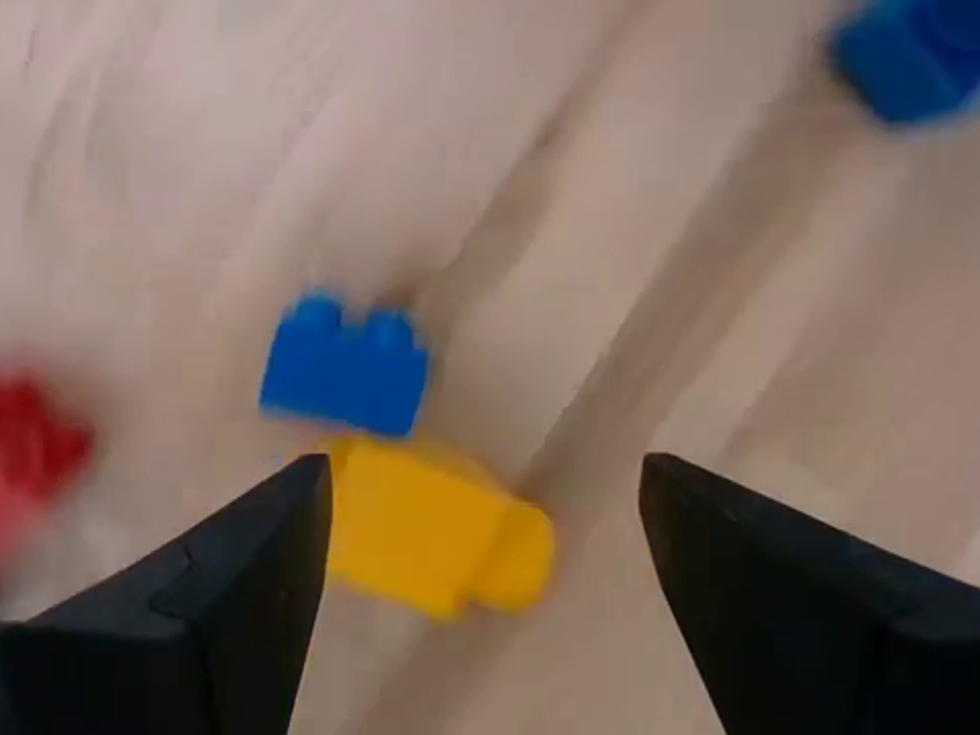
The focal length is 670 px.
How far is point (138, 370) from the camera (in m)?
0.158
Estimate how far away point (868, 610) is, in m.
0.058
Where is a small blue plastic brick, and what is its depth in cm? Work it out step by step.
Pixel: (346, 366)
Endpoints: (272, 347), (427, 378)
Size in pixels = √((427 - 272)² + (378 - 347)²) = 158 px
Physical size ≈ 3.2 cm
Distance from the camera = focal length × physical size / size in pixels = 670 × 3.2 / 158 = 13.6 cm
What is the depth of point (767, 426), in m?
0.186
